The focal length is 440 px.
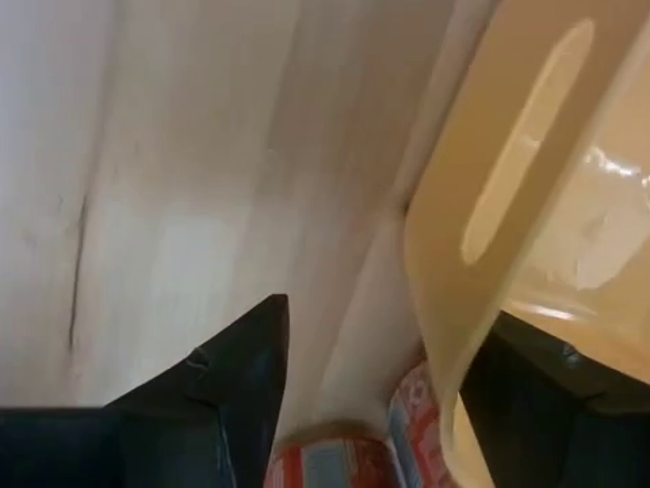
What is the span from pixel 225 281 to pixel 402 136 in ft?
0.259

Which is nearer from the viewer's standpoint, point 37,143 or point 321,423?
point 37,143

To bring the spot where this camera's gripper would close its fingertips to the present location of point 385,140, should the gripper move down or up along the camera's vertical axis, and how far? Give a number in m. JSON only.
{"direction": "up", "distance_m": 0.052}

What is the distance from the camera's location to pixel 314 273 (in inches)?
6.34

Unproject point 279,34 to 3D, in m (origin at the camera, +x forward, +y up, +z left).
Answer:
(0.124, 0.059, 0.013)

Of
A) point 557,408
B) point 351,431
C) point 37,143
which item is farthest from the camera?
point 351,431

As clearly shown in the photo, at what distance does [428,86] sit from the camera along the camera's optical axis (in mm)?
135

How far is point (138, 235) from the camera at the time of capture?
0.482ft

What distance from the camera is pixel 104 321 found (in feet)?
0.526

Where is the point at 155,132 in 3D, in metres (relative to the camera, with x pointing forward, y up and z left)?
(0.133, 0.033, 0.051)

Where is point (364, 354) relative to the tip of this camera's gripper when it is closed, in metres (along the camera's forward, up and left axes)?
(0.073, -0.027, -0.003)

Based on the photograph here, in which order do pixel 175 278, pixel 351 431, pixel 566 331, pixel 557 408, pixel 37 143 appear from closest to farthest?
pixel 557 408, pixel 37 143, pixel 175 278, pixel 566 331, pixel 351 431

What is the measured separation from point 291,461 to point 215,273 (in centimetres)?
8.7

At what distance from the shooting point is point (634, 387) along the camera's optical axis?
0.200 ft

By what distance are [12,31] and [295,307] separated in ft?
0.386

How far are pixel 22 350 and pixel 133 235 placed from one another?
65 millimetres

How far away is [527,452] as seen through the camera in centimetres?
7.1

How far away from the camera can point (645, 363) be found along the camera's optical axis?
188 mm

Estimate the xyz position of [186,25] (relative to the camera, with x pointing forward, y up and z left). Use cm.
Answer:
(12.1, 6.0, 3.8)

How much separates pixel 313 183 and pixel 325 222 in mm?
15

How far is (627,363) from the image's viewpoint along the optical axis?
0.600 feet

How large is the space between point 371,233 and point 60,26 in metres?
0.109

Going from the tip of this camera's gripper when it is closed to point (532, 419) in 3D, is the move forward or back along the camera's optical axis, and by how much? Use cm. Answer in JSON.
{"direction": "back", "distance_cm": 4.0}

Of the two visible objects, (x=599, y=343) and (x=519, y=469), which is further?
(x=599, y=343)

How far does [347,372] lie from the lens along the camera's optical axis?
7.27 inches

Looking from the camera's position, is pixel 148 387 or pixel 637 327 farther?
pixel 637 327

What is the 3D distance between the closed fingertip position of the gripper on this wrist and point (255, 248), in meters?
0.061
